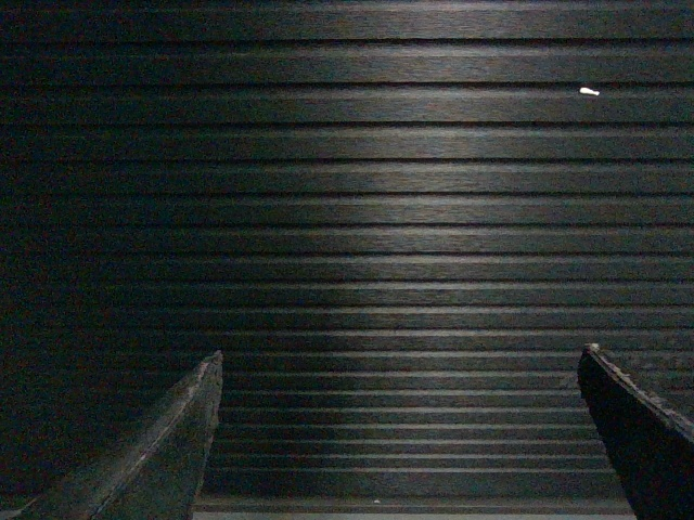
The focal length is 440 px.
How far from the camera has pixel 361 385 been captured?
375mm

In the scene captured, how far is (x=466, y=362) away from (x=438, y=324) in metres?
0.046

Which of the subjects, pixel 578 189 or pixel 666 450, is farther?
pixel 578 189

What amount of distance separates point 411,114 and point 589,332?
8.68 inches

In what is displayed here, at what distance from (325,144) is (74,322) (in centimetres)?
24.5

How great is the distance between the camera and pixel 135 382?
36.9 centimetres

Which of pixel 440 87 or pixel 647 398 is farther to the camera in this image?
pixel 440 87

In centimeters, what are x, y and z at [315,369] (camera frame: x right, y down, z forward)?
(-3.4, 8.6, 36.6)

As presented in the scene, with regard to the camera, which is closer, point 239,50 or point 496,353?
point 239,50

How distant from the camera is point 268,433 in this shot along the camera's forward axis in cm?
40.1

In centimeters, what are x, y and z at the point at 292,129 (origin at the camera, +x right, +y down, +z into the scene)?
(-3.9, -8.6, 26.9)

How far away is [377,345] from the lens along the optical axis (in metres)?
0.355

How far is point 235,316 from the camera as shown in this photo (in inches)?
13.27

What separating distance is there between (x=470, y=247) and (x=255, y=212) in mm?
151

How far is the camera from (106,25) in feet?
0.800

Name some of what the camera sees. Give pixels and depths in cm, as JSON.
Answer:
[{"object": "small white fleck", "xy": [589, 91], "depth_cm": 25.7}]

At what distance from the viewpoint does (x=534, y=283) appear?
320 millimetres

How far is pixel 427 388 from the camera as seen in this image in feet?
1.233
